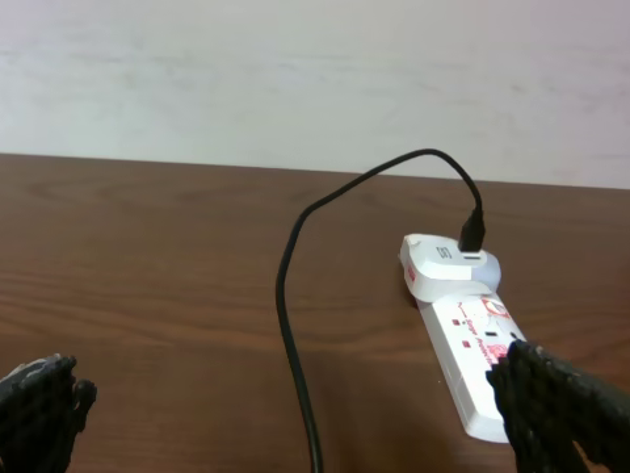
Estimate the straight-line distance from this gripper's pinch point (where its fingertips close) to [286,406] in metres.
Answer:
0.20

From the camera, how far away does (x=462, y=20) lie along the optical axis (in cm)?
52.8

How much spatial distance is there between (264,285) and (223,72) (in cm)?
30.9

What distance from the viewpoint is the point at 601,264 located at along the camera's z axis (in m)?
0.47

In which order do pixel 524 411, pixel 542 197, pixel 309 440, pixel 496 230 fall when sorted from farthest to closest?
pixel 542 197 > pixel 496 230 > pixel 309 440 > pixel 524 411

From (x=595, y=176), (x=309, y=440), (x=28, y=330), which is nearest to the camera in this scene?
(x=309, y=440)

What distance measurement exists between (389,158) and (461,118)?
10.6 cm

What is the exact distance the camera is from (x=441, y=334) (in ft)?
1.07

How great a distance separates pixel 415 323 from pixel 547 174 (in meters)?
0.41

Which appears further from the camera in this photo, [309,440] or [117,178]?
[117,178]

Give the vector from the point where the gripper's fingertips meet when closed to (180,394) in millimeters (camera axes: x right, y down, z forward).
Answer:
(-81, 71, 182)

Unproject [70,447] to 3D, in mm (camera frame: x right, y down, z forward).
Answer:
(-54, 46, 88)

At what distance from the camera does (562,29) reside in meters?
0.54

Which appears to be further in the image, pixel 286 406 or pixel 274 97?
pixel 274 97

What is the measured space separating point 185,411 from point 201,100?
41.9 cm

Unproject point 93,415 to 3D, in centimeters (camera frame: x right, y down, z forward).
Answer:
(-14.0, 11.4, 25.6)

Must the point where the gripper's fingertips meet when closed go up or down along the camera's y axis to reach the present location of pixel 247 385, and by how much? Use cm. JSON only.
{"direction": "down", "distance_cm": 6.8}

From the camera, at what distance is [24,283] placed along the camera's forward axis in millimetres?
353

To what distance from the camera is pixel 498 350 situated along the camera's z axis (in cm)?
30.7

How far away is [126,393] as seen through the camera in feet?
0.90

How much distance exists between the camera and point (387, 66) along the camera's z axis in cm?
55.0

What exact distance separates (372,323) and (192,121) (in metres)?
0.38

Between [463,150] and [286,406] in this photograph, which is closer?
[286,406]

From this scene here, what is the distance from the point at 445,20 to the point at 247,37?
241 mm

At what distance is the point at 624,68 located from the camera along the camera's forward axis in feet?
1.86

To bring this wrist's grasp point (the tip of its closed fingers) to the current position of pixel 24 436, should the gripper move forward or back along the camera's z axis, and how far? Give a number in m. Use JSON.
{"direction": "back", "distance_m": 0.022}

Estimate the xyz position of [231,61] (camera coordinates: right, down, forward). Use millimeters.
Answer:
(-107, -224, 535)
